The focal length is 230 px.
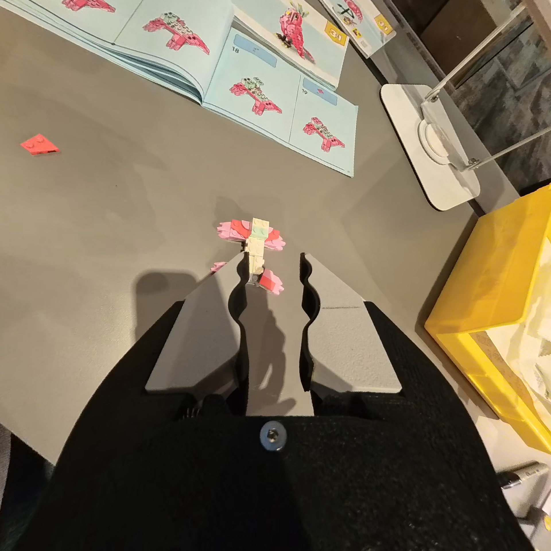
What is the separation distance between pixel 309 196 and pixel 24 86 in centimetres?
26.2

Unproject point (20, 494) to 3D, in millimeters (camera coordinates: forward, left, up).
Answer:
(206, 227, -195)

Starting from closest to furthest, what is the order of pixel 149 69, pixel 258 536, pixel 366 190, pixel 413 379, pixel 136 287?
1. pixel 258 536
2. pixel 413 379
3. pixel 136 287
4. pixel 149 69
5. pixel 366 190

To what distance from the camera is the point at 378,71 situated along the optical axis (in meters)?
0.382

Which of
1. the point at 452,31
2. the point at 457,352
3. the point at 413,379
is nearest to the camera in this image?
the point at 413,379

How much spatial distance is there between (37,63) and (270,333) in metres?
0.301

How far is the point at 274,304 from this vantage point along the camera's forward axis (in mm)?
230

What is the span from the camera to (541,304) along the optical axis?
267 mm

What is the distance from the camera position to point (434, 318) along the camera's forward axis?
11.60 inches

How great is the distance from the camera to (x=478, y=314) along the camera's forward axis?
0.813ft

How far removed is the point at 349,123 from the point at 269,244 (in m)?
0.234

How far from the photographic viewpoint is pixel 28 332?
156 mm

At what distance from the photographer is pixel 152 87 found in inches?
8.87

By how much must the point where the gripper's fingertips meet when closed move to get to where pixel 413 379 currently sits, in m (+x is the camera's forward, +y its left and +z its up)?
(-0.088, -0.039, -0.043)

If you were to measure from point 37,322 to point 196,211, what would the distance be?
0.464 feet

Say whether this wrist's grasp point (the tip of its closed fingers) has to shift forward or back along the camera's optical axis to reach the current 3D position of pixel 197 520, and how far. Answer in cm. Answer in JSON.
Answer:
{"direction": "back", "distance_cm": 11.4}

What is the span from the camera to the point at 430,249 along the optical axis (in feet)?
1.118

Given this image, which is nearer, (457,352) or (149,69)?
(149,69)

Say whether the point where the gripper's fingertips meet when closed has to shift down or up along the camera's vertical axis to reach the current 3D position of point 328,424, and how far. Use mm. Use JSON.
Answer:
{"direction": "down", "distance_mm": 47}

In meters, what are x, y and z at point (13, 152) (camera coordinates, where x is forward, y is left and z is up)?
(0.173, 0.196, 0.092)

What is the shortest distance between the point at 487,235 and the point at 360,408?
0.422m

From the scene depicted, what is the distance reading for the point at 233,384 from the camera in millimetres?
73

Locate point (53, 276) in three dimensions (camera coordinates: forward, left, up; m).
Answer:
(0.168, 0.161, -0.001)

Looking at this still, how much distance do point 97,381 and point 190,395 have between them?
0.153 metres

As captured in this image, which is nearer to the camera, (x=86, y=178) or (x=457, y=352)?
(x=86, y=178)

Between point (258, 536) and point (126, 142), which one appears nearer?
point (258, 536)

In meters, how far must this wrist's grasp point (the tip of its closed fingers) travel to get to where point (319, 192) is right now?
0.163
